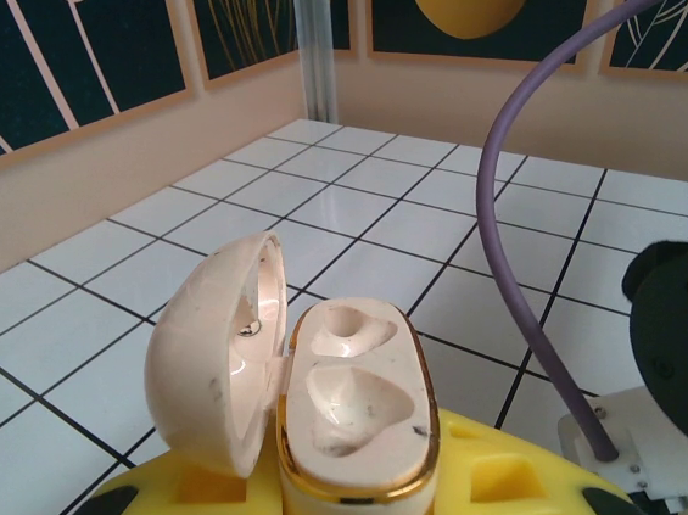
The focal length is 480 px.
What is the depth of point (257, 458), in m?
0.070
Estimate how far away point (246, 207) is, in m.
0.587
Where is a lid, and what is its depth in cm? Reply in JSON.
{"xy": [214, 362], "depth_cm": 5.9}
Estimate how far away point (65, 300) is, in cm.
45.4
